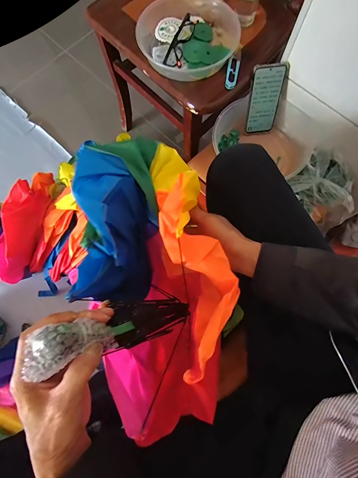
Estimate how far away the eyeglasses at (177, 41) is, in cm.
55.2
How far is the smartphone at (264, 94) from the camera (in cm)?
60.2
